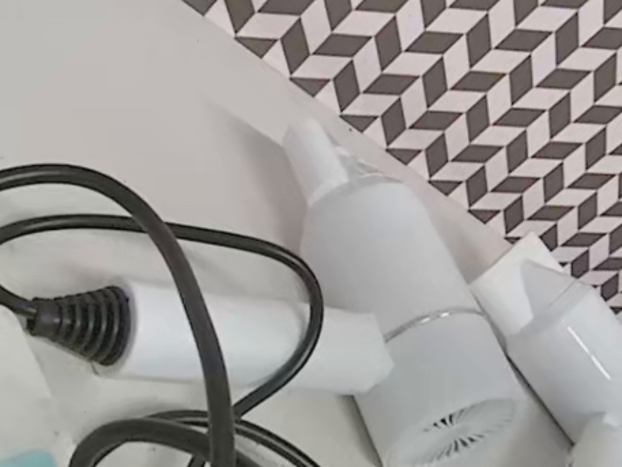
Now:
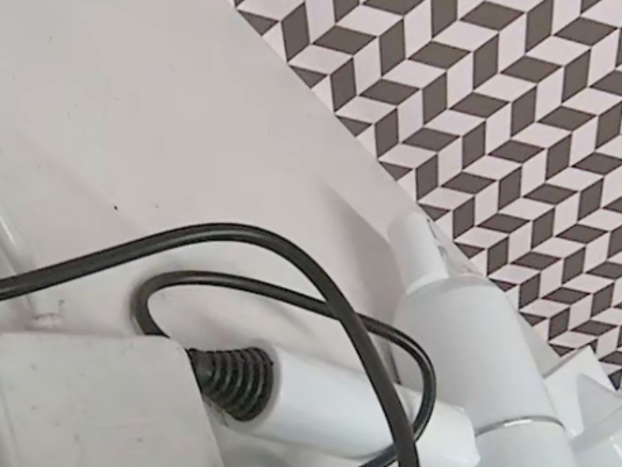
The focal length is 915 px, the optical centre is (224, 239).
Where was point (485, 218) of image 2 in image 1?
[416, 118]
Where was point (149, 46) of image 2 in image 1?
out of view
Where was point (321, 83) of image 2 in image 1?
[215, 6]
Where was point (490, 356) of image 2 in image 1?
[398, 255]
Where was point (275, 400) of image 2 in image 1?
[135, 340]
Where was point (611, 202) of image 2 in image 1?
[540, 78]
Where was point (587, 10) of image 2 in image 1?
out of view
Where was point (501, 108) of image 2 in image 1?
out of view
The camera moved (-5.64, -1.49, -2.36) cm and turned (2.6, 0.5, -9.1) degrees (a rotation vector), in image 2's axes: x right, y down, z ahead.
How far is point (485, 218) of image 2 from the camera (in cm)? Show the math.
Match in image 1: (416, 118)
Lens distortion: small, but non-square pixels can throw off triangulation
Depth ≈ 68.8 cm
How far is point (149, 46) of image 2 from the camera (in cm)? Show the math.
Match in image 1: out of view, so can't triangulate
Depth ≈ 44.6 cm
